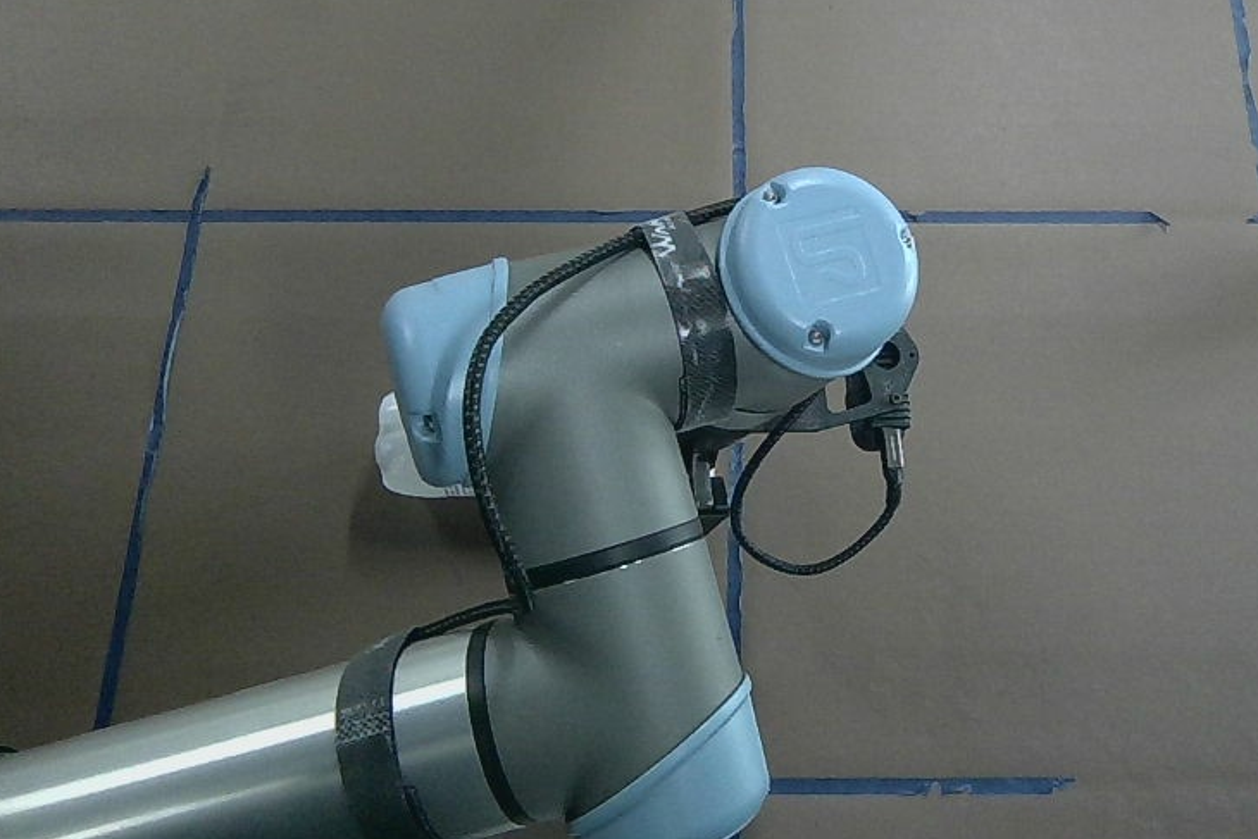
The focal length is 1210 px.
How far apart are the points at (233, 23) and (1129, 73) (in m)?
0.707
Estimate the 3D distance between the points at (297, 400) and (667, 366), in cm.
50.1
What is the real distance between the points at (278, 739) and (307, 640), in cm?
39.1
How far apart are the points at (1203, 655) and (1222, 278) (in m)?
0.277
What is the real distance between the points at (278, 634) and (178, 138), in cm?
39.5
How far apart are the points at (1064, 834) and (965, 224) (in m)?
0.423
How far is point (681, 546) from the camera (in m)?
0.431
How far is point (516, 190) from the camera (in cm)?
90.2
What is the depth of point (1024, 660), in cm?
78.7
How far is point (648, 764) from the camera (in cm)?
41.1
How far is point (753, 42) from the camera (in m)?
0.948
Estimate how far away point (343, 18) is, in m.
0.955
